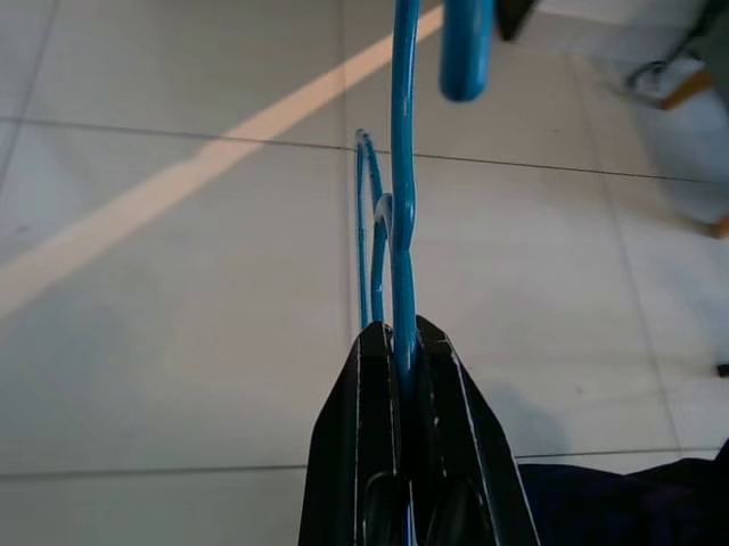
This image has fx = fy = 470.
In this image, the depth of point x=197, y=98 is roughly ninety centimetres.
The camera's distance to point x=591, y=317 comes out to eighty-eight centimetres.
The z-distance from the camera to point x=450, y=474 is seven centimetres.
